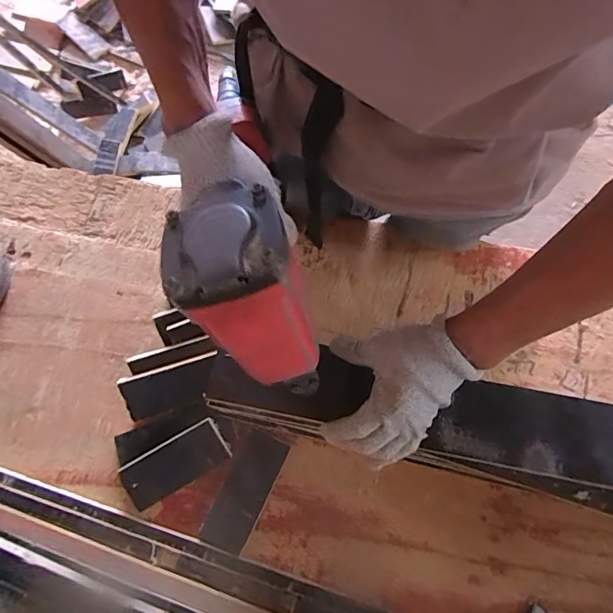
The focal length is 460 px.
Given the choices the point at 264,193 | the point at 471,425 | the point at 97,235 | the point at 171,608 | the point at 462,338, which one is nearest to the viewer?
the point at 264,193

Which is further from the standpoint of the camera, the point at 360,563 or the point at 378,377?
the point at 360,563

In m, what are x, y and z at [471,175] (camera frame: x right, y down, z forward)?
(0.137, -0.109, 0.382)

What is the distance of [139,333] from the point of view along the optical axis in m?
0.679

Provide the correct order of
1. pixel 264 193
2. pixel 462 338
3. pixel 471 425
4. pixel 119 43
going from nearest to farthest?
pixel 264 193
pixel 462 338
pixel 471 425
pixel 119 43

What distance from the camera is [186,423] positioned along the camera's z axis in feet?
2.021

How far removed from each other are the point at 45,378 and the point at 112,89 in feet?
4.457

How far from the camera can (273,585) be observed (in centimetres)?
56.6

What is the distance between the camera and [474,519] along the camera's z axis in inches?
22.91

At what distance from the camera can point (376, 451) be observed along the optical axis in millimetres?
442

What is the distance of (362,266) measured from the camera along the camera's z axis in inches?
27.68

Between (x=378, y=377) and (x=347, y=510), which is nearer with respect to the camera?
(x=378, y=377)

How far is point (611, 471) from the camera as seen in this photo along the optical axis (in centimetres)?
44.6

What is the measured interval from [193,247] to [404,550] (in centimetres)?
49.6

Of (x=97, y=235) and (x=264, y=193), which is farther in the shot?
(x=97, y=235)

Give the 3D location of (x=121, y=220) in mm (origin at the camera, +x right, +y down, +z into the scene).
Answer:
(-303, -141, 753)

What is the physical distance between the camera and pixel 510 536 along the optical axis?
0.576 m

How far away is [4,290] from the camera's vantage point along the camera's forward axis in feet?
2.334

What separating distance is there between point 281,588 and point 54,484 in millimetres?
332

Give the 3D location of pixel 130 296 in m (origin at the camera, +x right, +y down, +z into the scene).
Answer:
(-0.269, -0.015, 0.705)

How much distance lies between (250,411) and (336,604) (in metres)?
0.273

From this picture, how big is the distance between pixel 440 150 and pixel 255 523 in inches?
19.25

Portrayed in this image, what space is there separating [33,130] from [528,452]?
5.206ft
